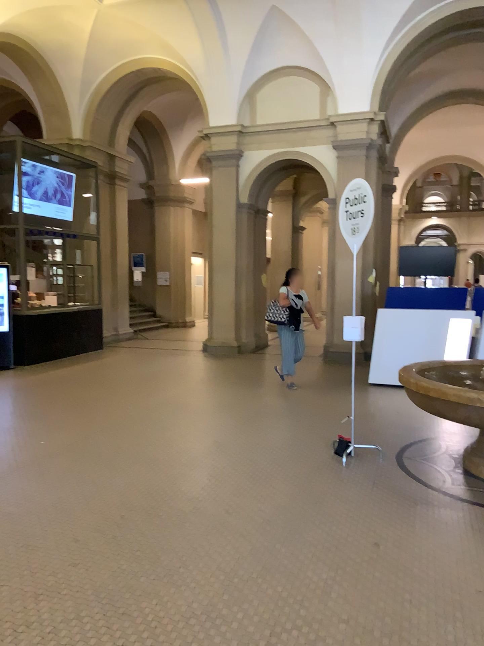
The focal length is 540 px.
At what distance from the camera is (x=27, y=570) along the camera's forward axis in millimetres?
2875

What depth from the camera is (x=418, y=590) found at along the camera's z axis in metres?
2.73

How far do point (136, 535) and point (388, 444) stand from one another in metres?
2.54

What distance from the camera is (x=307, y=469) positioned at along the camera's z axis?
14.3 ft

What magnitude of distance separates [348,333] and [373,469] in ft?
3.74

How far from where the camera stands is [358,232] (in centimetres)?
465

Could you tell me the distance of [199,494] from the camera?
387 centimetres

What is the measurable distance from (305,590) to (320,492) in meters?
1.23

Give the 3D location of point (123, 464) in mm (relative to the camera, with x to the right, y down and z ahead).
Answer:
(-975, 1231, 4449)

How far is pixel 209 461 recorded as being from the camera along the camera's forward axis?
4535mm

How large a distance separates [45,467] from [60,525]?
3.49ft

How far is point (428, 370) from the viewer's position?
4.37m

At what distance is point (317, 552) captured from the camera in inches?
122

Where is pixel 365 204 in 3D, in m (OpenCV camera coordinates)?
(1.07, -0.96, 4.60)

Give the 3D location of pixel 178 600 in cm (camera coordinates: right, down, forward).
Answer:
(-30, 140, 263)

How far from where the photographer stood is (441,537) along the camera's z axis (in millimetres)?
3281

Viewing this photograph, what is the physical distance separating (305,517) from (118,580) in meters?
1.29
